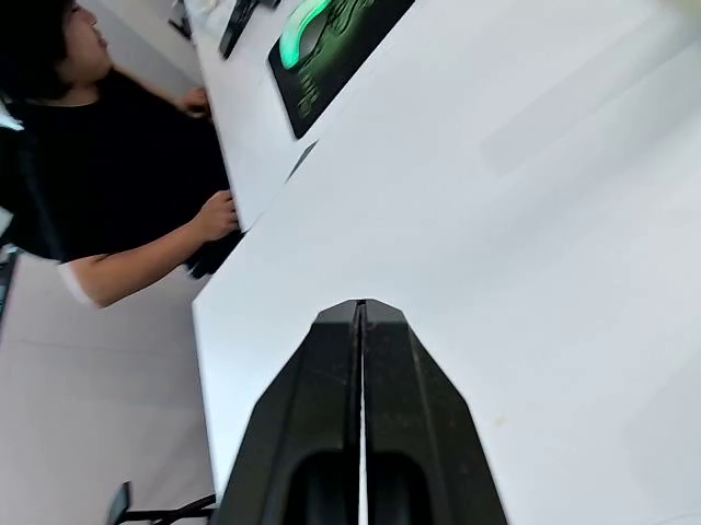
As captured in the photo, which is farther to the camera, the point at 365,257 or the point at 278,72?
the point at 278,72

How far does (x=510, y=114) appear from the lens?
0.26 m

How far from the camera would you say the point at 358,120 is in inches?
15.42

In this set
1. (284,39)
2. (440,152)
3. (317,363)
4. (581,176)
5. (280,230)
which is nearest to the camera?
(317,363)

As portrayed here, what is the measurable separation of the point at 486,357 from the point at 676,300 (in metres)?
0.10

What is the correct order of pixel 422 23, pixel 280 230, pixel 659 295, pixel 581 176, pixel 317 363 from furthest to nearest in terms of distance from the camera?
pixel 280 230
pixel 422 23
pixel 581 176
pixel 659 295
pixel 317 363

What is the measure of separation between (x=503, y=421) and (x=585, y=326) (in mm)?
78

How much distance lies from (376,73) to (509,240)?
27.8cm

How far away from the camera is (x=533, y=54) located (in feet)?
0.85

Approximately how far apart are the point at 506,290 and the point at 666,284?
0.08 metres

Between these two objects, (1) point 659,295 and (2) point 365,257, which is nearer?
(1) point 659,295

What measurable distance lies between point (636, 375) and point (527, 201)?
127mm

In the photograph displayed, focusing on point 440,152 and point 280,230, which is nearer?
point 440,152

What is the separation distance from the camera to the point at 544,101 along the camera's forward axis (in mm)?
246

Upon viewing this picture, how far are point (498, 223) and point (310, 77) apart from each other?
40.3 cm

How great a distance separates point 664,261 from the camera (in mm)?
180

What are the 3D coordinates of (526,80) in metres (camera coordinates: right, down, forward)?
(0.131, -0.162, 0.259)

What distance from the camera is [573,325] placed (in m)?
0.20

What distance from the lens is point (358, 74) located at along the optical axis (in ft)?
1.36

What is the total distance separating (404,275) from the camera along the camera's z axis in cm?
29.4

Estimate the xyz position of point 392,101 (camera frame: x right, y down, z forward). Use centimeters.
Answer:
(3.8, -20.1, 35.8)

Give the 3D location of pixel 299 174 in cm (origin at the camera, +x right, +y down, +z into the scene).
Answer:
(-7.9, -15.4, 45.2)

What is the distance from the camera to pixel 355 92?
40.9 cm
